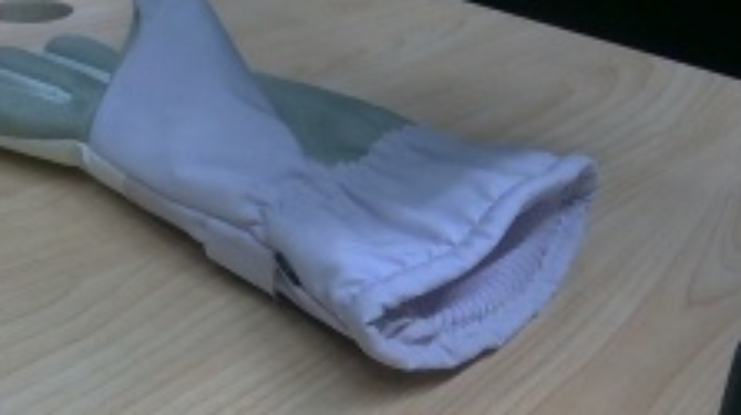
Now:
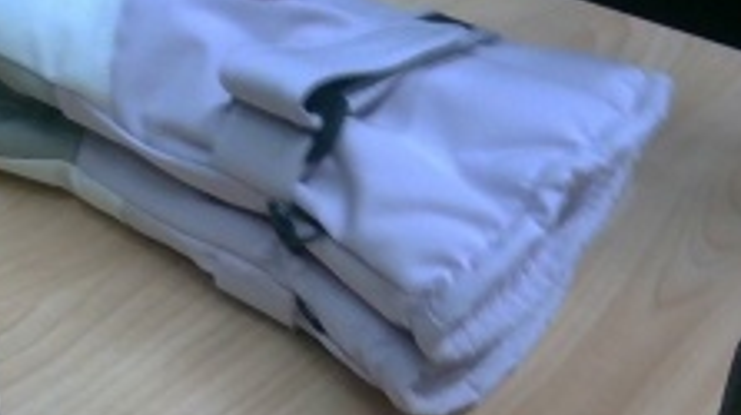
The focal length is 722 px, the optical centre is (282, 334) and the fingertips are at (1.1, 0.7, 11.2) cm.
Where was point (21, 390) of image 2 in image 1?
[58, 359]
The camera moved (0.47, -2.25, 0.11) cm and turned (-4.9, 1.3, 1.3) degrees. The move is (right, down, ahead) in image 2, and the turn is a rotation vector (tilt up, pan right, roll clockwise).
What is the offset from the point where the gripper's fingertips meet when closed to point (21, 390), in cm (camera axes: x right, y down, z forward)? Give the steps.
In image 1: (58, 359)
Lens distortion: small
Corrected for the turn = (58, 359) rotated by (4.9, -1.3, -1.3) degrees = (40, 302)
Parallax in y = 302 - 390 = -88 px
Pixels from centre = 302 - 334 = -32 px
Depth = (focal length * move down - pixels from centre * move ahead) / parallax = (722 * (-2.25) - (-32) * 0.11) / (-88) = (-1624.5 - (-3.52)) / (-88) = -1620.98 / (-88) = 18.4 cm
Right of the camera = (x - centre x) * depth / focal length = (21 - 282) * 18.4 / 722 = -6.7 cm
Down from the camera = (y - centre y) * depth / focal length = (390 - 334) * 18.4 / 722 = 1.4 cm
From the fingertips = (right, down, depth) - fingertips = (-6.7, 1.4, 18.4) - (1.1, 0.7, 11.2) = (-7.8, 0.7, 7.2) cm
Between the fingers? no
